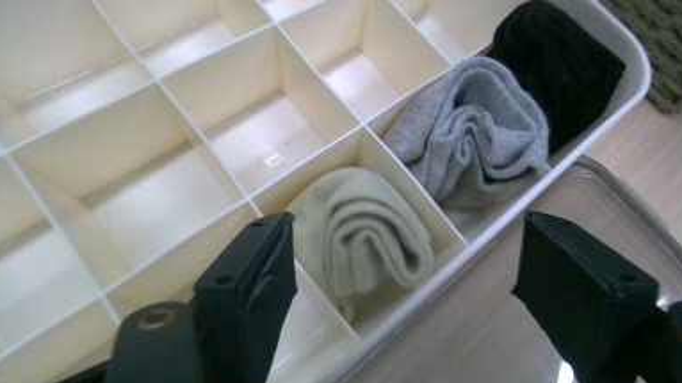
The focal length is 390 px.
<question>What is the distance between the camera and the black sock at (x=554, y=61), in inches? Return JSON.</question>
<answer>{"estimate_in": 6.5}</answer>
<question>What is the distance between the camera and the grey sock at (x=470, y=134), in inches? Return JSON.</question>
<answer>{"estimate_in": 6.3}</answer>
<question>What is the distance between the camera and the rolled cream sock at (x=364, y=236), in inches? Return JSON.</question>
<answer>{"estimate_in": 4.9}</answer>
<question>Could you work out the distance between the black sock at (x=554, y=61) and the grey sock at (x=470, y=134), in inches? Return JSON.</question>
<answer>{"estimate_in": 2.0}</answer>
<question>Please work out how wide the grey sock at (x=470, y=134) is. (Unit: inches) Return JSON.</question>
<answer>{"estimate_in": 2.1}</answer>
